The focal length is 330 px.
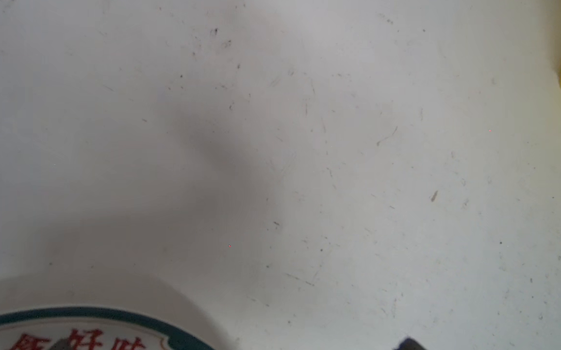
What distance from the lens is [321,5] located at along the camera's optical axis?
0.185m

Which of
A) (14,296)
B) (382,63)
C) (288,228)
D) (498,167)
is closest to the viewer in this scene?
(14,296)

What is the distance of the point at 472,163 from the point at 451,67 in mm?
62

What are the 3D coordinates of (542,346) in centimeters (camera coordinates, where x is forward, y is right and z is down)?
(25.7, 17.6, 11.0)

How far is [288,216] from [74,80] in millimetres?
107

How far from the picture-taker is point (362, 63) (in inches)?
7.75

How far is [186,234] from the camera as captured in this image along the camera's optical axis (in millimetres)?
134

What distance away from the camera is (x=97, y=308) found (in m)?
0.113

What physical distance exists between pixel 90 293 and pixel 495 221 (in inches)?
9.81

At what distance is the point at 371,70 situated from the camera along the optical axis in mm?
199

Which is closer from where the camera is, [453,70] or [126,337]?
[126,337]

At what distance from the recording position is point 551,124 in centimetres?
29.5

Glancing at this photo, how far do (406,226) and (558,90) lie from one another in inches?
8.26

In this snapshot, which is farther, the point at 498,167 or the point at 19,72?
the point at 498,167

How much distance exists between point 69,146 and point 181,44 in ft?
0.206

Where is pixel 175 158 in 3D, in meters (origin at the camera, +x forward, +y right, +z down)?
(0.134, -0.045, -0.007)

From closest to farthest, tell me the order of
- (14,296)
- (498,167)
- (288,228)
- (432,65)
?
(14,296), (288,228), (432,65), (498,167)

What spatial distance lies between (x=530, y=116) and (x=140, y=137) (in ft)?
0.954

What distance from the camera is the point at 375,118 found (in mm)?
197

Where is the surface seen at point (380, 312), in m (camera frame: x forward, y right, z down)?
(0.185, 0.051, 0.068)

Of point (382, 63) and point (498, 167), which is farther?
point (498, 167)

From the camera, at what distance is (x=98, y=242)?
0.379 ft

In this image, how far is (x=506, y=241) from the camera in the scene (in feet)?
0.816
